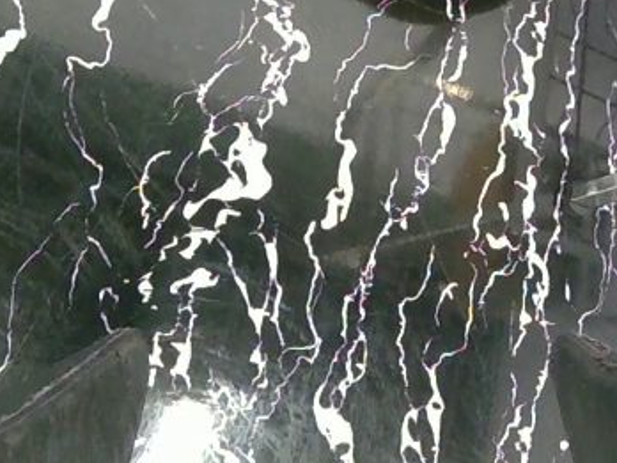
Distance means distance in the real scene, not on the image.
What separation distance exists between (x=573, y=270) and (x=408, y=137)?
0.468 feet

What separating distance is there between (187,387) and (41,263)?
0.285ft

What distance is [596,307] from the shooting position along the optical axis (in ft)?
1.440

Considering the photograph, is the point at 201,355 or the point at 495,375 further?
the point at 495,375

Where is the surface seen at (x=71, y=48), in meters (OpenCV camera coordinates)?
(-0.111, -0.086, 0.337)

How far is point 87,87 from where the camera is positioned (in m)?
0.337

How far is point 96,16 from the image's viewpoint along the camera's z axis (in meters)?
0.344

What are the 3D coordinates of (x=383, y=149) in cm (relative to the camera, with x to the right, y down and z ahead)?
(4.3, -4.6, 39.4)

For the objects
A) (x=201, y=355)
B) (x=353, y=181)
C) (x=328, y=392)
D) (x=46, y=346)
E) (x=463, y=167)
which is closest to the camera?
(x=46, y=346)

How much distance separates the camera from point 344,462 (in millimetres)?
357

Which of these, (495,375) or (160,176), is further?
(495,375)

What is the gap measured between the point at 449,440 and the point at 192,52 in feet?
0.826

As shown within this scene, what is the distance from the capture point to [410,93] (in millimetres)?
407

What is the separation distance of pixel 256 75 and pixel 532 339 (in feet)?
0.743

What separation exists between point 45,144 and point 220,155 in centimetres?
8.2

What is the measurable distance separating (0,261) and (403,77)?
236mm

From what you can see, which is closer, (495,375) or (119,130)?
(119,130)

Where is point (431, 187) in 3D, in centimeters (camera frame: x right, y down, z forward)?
(7.3, -2.6, 40.3)

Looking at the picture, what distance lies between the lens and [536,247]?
1.399 feet

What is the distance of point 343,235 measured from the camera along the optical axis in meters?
0.376

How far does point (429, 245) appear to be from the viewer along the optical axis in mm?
396

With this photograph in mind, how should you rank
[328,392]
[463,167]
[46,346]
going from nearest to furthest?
[46,346] → [328,392] → [463,167]

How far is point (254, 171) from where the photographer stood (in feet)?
1.189
